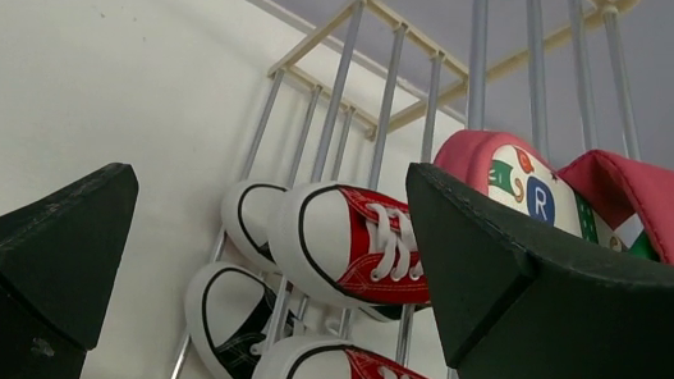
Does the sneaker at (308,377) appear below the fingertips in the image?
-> Yes
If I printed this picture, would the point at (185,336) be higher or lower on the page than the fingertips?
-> Lower
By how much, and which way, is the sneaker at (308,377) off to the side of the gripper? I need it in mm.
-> Right by 17 mm
